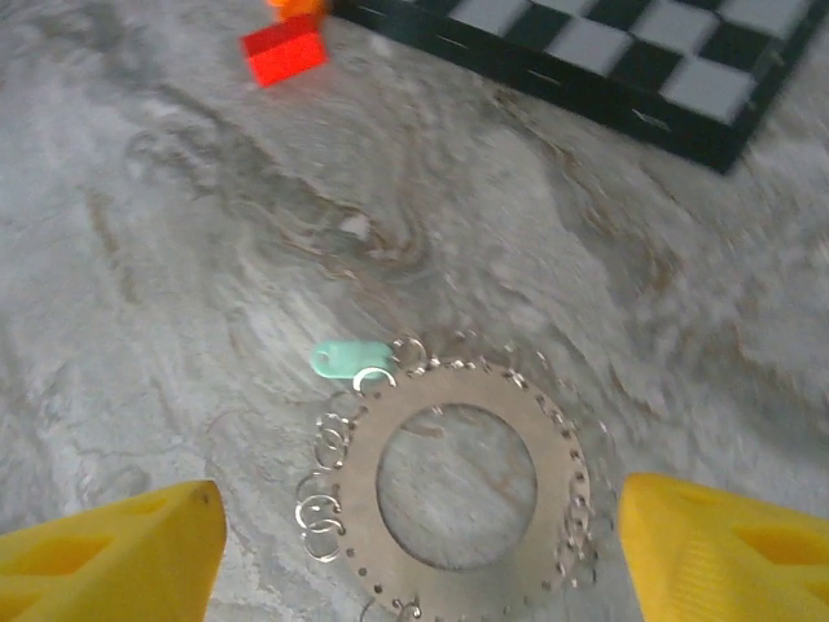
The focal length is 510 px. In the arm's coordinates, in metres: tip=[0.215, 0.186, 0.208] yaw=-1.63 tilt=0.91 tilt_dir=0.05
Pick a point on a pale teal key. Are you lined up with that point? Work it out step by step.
Pale teal key: at (334, 359)
Going straight down, the gripper lands at: (474, 541)
Gap right in the picture ≈ -0.074 m
Gap up in the picture ≈ 0.098 m
Picture right, in the arm's axes = (cos(yaw), sin(yaw)) = (cos(-1.63), sin(-1.63)) = (-0.059, -0.998)
Picture up, in the arm's axes = (-sin(yaw), cos(yaw)) = (0.998, -0.059)
Move = gap right · picture right + gap up · picture up = -0.074 · (-0.059, -0.998) + 0.098 · (0.998, -0.059) = (0.102, 0.068) m
New position = tip + move = (0.215, 0.186) + (0.102, 0.068) = (0.317, 0.254) m
Length of the move = √(0.102² + 0.068²) = 0.123 m
Lined up (within 0.02 m)? 0.123 ≥ 0.02, so no
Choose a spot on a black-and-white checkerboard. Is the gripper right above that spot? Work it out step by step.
Black-and-white checkerboard: at (683, 74)
Going straight down, the gripper lands at: (474, 541)
Gap right in the picture ≈ 0.149 m
Gap up in the picture ≈ 0.260 m
Picture right, in the arm's axes = (cos(yaw), sin(yaw)) = (cos(-1.63), sin(-1.63)) = (-0.059, -0.998)
Picture up, in the arm's axes = (-sin(yaw), cos(yaw)) = (0.998, -0.059)
Move = gap right · picture right + gap up · picture up = 0.149 · (-0.059, -0.998) + 0.260 · (0.998, -0.059) = (0.251, -0.164) m
New position = tip + move = (0.215, 0.186) + (0.251, -0.164) = (0.466, 0.022) m
Length of the move = √(0.251² + (-0.164)²) = 0.300 m
Lined up (within 0.02 m)? 0.300 ≥ 0.02, so no
